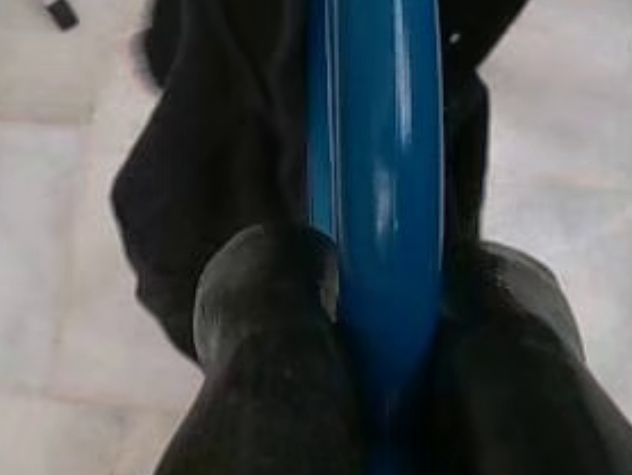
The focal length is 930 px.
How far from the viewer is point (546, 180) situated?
0.860 m

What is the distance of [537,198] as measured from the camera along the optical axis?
85.5 centimetres

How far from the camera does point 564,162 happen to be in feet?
2.836

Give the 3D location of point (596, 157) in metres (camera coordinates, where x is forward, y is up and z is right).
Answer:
(0.861, 0.074, 0.261)

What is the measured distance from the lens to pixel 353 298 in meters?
0.079

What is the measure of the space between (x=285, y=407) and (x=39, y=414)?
839 millimetres

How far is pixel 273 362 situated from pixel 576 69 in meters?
0.887

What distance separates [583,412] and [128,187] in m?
0.196

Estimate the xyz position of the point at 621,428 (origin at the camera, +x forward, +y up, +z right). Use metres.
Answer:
(0.065, -0.013, 0.021)

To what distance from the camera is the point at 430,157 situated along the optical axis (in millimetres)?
80

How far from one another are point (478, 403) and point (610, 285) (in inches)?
31.03

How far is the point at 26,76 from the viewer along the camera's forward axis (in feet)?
3.248

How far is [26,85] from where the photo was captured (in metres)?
0.985

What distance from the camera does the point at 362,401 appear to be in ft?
0.256

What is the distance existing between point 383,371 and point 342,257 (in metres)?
0.011

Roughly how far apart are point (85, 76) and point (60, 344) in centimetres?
29.4

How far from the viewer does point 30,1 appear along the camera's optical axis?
3.367ft

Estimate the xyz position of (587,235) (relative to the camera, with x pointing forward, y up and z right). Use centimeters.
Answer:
(83.4, 0.2, 24.5)
